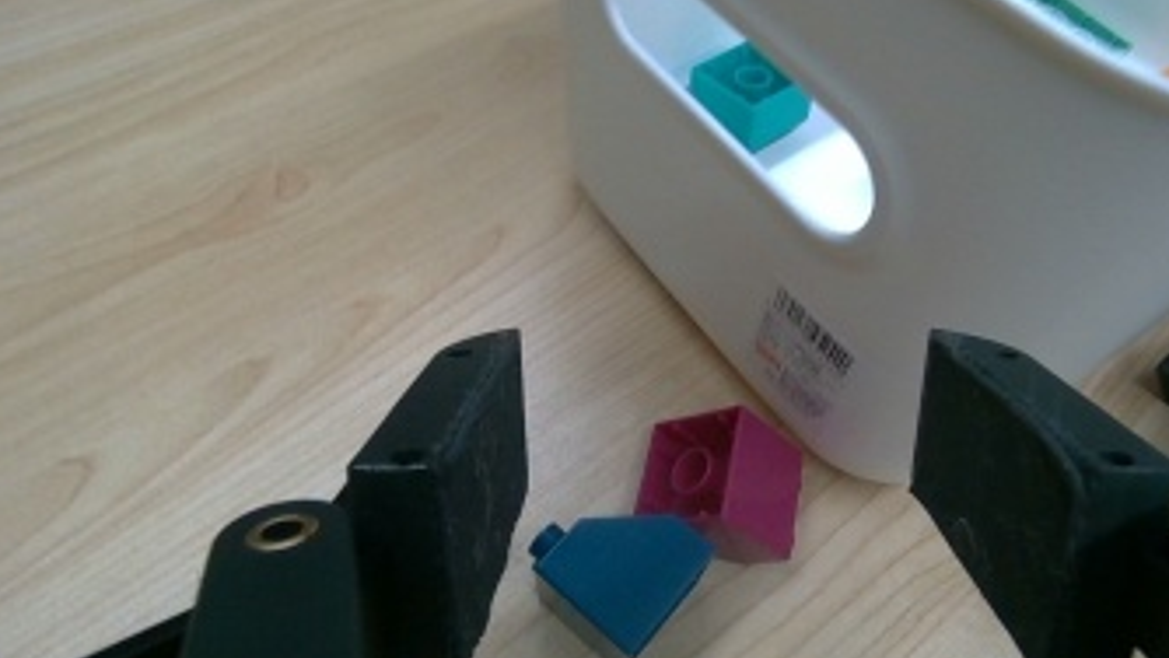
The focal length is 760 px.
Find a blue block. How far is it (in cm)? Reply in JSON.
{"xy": [617, 568], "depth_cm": 17.1}
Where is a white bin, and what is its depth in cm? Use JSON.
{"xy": [1009, 190], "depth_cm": 11.1}
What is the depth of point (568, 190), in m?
0.266
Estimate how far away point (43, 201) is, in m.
0.243
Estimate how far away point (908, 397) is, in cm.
16.5
